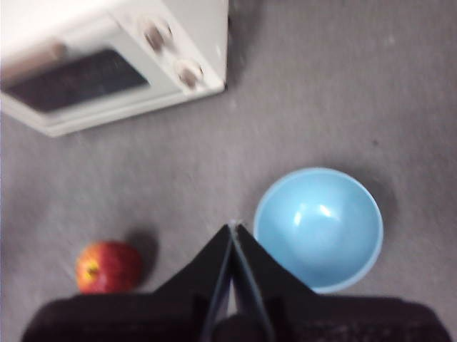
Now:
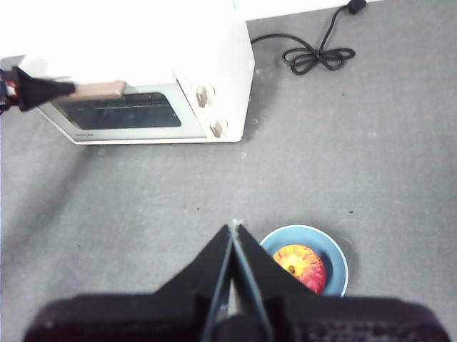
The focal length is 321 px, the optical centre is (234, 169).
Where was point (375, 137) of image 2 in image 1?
[392, 43]
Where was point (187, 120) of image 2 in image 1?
[152, 76]
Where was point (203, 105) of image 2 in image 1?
[158, 49]
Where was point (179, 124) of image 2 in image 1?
[146, 82]
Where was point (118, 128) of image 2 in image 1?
[84, 104]
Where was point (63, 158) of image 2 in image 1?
[44, 153]
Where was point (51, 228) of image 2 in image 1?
[40, 229]
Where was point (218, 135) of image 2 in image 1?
[194, 85]
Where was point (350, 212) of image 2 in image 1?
[375, 143]
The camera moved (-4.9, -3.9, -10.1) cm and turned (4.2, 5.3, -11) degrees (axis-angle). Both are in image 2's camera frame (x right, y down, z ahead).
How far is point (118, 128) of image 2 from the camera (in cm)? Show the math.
Same point in image 1: (84, 104)
Lens distortion: small
Without the rotation = (84, 104) rotated by (-4.2, -5.3, 11) degrees = (63, 95)
Disparity in x = 63 - 118 = -55 px
Pixels from centre = 63 - 234 = -171 px
Depth = (focal length · move right - pixels from centre · move ahead) / disparity = (321 · (-4.9) - (-171) · (-10.1)) / (-55) = (-1572.9 - 1727.1) / (-55) = -3300 / (-55) = 60.0 cm
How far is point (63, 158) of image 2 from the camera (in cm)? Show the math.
Same point in image 1: (44, 153)
Lens distortion: small
Without the rotation = (44, 153) rotated by (-4.2, -5.3, 11) degrees = (8, 135)
Disparity in x = 8 - 63 = -55 px
Pixels from centre = 8 - 234 = -226 px
Depth = (focal length · move right - pixels from centre · move ahead) / disparity = (321 · (-4.9) - (-226) · (-10.1)) / (-55) = (-1572.9 - 2282.6) / (-55) = -3855.5 / (-55) = 70.1 cm
